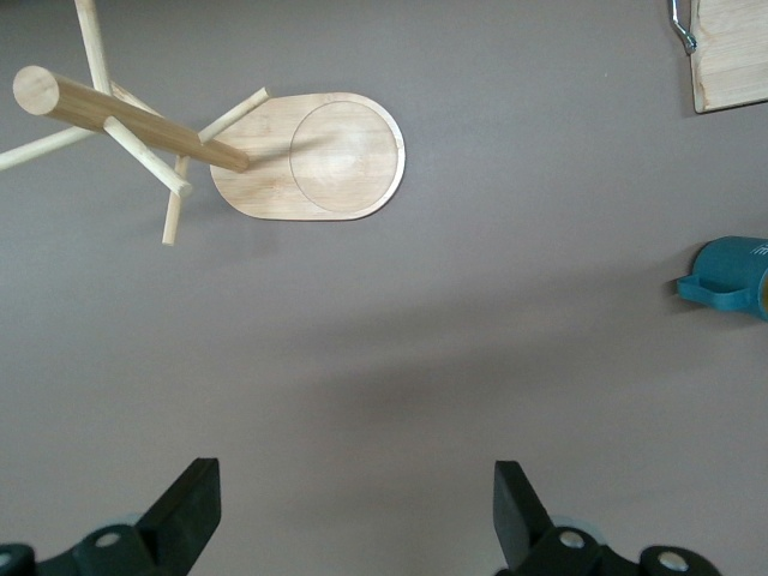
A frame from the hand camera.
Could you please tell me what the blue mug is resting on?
The blue mug is lying on a plain grey surface.

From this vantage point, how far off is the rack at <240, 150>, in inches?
20.1 inches.

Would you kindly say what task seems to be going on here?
A gripper with open jaws seems to be getting ready to handle one of the items, perhaps to hang the mug on the rack, though nothing is being held yet.

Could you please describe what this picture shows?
The picture shows a grey surface with a wooden stand with pegs on an oval base, a blue mug and part of a wooden board with a metal handle at the right edge, and two black gripper jaws at the bottom.

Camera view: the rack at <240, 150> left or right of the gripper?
Left.

